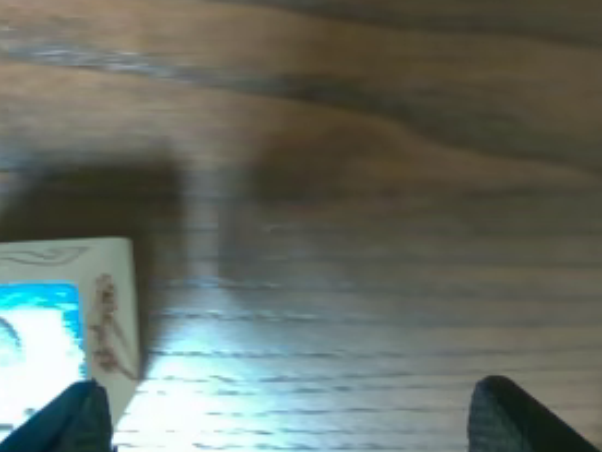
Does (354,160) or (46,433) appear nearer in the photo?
(46,433)

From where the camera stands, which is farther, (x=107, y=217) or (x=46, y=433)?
(x=107, y=217)

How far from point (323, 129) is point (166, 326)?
4.6cm

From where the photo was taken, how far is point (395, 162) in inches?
4.96

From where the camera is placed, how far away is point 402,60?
0.123 m

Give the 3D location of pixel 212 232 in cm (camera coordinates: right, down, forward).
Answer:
(-1.6, 0.1, 12.9)

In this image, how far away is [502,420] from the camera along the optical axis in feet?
0.272

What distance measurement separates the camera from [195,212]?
128 mm

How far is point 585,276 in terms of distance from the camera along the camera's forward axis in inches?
5.10

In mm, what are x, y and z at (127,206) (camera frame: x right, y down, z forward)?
(-32, -4, 128)

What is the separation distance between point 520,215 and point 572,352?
0.028m

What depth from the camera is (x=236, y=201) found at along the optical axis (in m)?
0.128

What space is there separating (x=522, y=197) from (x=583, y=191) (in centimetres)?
1.1

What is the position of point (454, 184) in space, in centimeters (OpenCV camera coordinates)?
(2.7, -0.8, 12.7)

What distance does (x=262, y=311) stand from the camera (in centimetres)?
13.2

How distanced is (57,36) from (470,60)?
0.073 meters

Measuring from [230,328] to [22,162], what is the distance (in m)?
0.049

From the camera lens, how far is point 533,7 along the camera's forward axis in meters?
0.121

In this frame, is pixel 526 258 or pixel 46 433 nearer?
pixel 46 433

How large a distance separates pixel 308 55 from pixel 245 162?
0.022 metres

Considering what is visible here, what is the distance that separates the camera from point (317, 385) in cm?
13.4
